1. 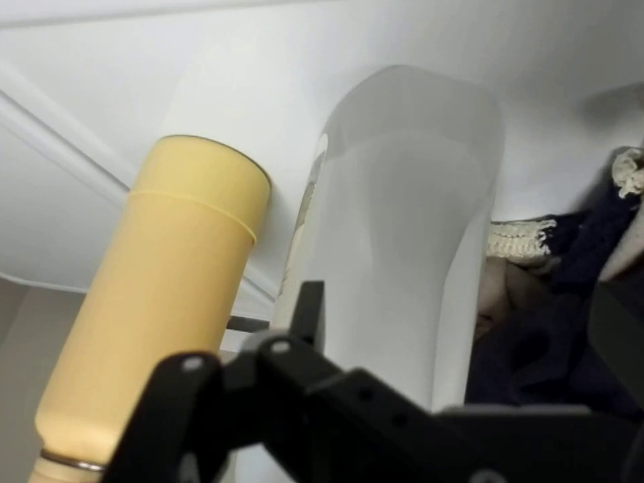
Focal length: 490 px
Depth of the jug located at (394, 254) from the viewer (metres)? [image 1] 0.204
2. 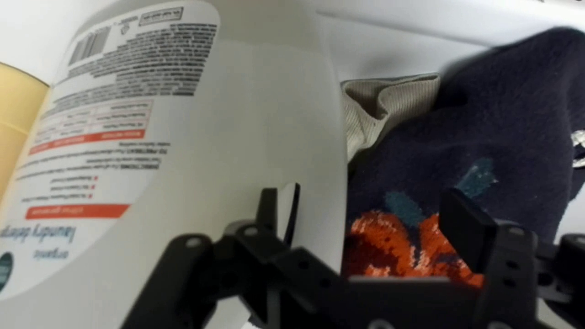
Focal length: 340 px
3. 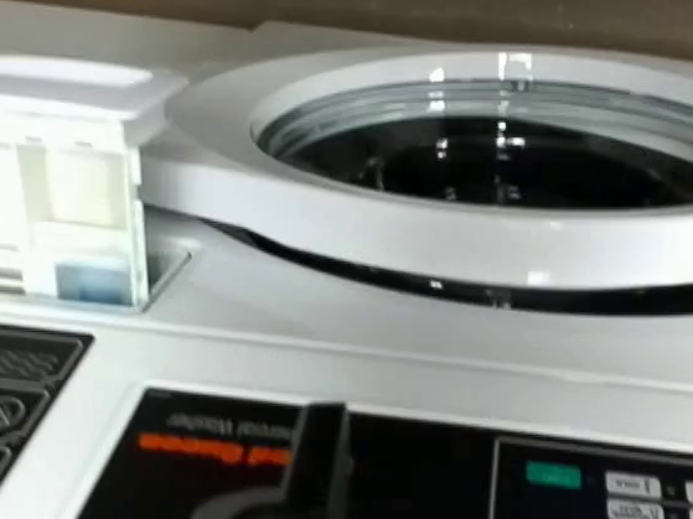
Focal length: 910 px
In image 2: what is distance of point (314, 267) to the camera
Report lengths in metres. 0.091
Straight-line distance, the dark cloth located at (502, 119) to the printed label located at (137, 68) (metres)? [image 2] 0.219
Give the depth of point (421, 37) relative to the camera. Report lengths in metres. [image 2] 0.217
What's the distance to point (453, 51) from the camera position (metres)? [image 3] 0.884
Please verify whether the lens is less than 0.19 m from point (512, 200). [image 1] No.
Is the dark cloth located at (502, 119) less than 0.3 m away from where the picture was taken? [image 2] Yes.
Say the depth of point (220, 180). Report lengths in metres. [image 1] 0.356
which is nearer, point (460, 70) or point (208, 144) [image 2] point (208, 144)
